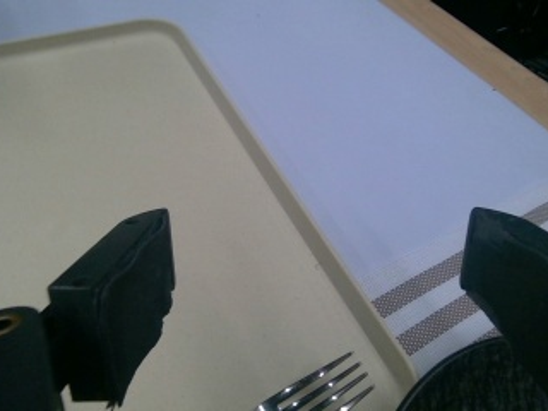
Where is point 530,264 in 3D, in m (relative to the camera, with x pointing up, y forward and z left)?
(-0.012, 0.072, -0.051)

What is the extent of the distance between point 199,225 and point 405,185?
0.15 metres

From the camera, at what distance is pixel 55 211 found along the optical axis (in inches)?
8.96

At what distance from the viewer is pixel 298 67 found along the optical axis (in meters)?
0.34

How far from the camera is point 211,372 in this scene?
7.14 inches

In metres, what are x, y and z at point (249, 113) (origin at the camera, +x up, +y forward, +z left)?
(0.073, 0.298, 0.020)

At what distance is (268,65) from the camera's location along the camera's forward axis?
340 mm

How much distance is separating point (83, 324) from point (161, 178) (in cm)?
19.3

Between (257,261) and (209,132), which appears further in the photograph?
(209,132)

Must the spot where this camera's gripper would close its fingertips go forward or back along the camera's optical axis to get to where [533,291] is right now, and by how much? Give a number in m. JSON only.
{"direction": "back", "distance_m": 0.041}

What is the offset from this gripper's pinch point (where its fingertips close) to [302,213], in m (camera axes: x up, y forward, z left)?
(0.002, 0.114, -0.005)

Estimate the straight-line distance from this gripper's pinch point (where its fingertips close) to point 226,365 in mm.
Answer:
108

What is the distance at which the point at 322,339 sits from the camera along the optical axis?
0.19m

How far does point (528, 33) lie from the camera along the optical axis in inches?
65.12

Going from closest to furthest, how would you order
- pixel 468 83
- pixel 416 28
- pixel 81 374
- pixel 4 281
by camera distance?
pixel 81 374, pixel 4 281, pixel 468 83, pixel 416 28

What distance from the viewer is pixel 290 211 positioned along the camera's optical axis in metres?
0.23

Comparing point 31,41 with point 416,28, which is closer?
point 31,41

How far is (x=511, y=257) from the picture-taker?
0.08 m

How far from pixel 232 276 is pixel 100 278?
14.8 centimetres

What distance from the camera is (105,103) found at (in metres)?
0.29

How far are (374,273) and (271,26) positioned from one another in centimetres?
28.2

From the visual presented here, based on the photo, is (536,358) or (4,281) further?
(4,281)

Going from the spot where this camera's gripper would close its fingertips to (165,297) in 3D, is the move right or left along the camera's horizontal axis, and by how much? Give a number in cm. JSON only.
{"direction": "left", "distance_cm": 3.7}

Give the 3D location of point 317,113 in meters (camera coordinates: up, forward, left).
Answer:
(0.075, 0.305, -0.036)

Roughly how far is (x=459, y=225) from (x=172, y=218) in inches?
7.40

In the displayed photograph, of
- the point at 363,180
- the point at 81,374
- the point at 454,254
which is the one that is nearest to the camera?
the point at 81,374

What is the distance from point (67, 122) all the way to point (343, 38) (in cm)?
26.8
